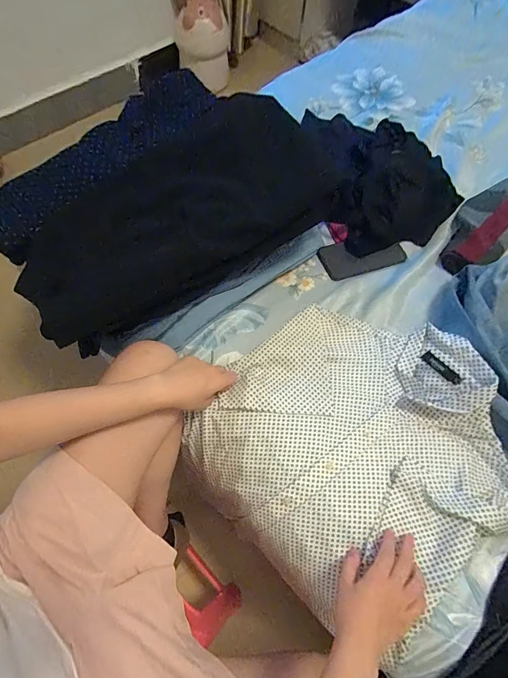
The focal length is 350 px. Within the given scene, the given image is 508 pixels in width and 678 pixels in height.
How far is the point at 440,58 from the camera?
1.094 m

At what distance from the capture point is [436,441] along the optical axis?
21.27 inches

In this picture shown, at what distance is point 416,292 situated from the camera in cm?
68.9

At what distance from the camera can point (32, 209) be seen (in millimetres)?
613

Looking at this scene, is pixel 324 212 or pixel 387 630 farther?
pixel 324 212

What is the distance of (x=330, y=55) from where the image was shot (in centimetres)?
107.3

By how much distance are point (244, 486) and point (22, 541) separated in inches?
11.64

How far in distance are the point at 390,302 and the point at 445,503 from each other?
345 mm

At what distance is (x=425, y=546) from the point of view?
0.448 meters

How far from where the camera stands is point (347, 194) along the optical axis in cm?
72.3

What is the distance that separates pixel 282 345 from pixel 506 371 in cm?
32.0

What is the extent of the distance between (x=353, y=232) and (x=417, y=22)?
869 mm

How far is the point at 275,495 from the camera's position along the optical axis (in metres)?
0.494

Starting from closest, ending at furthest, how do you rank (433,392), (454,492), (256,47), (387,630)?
(387,630), (454,492), (433,392), (256,47)

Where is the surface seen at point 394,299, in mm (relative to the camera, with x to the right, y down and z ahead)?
(251, -64, 674)

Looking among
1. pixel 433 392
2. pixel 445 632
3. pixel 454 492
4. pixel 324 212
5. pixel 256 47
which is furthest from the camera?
pixel 256 47

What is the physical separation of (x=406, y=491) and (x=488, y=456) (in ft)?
0.469

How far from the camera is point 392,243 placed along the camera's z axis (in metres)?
0.755

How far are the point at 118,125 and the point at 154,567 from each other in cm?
73.5

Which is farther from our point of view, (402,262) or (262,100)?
(402,262)

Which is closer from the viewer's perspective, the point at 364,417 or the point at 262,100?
the point at 364,417

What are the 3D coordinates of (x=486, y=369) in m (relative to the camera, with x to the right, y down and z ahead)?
(0.329, 0.050, 0.527)

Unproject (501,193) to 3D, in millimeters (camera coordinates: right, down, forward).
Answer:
(506, -290, 813)
